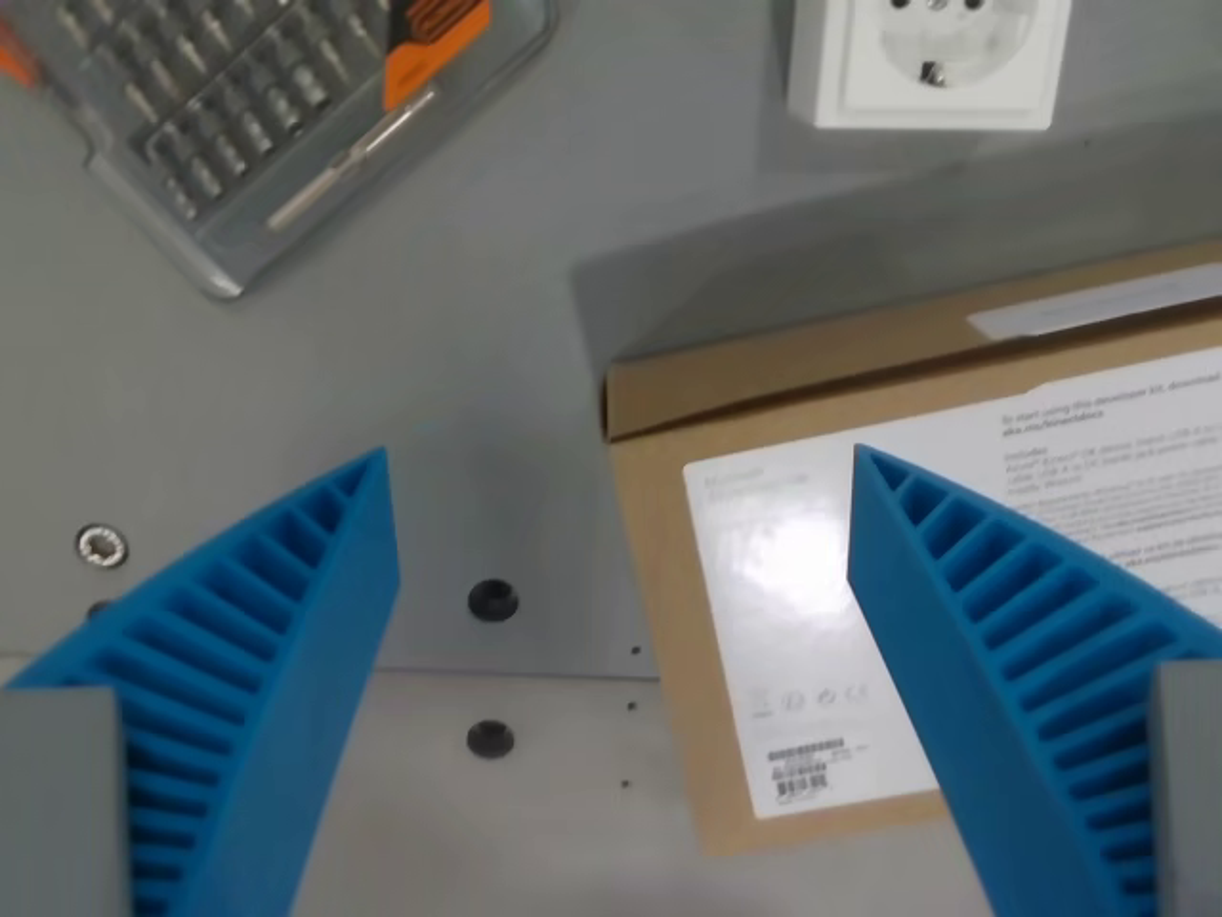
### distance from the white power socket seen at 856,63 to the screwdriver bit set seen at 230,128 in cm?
It's about 17.2 centimetres.

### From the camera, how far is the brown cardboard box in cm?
It's about 32.5 centimetres away.

